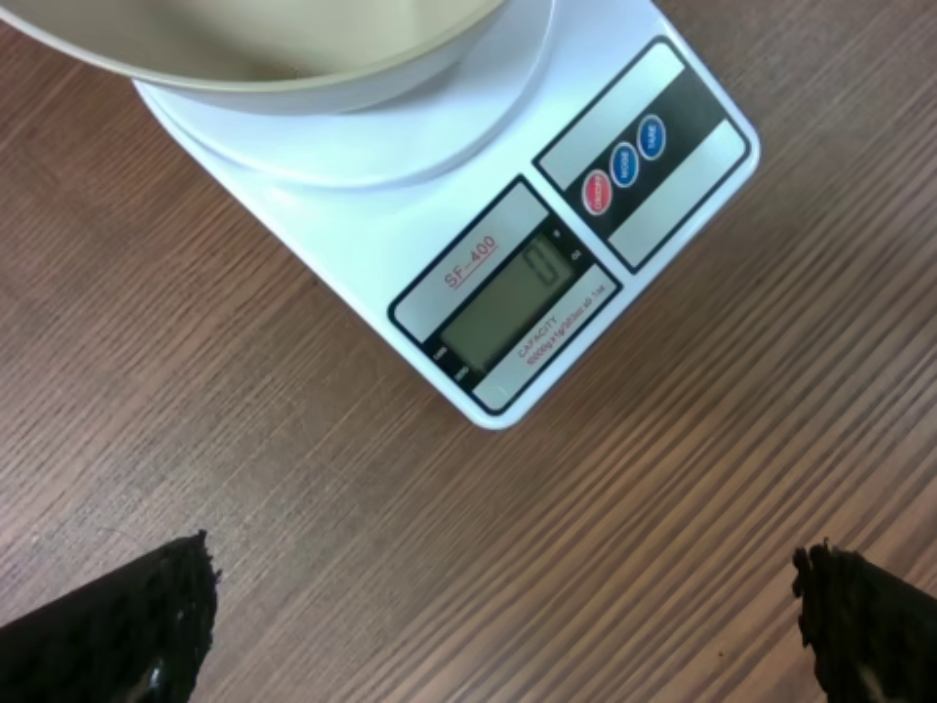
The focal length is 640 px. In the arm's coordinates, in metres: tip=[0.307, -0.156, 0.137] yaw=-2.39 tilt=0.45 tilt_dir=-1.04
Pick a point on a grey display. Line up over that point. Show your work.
Grey display: at (518, 299)
Going straight down, the gripper lands at: (479, 432)
Offset right in the picture ~ 0.012 m
Offset up in the picture ~ 0.050 m
Picture right, in the arm's axes = (cos(yaw), sin(yaw)) = (cos(-2.39), sin(-2.39)) = (-0.731, -0.683)
Picture up, in the arm's axes = (-sin(yaw), cos(yaw)) = (0.683, -0.731)
Move = offset right * picture right + offset up * picture up = 0.012 * (-0.731, -0.683) + 0.050 * (0.683, -0.731) = (0.025, -0.045) m
New position = tip + move = (0.307, -0.156) + (0.025, -0.045) = (0.332, -0.201) m
Length of the move = sqrt(0.025**2 + (-0.045)**2) = 0.051 m
Already lined up (within 0.02 m)? 0.051 >= 0.02, so no
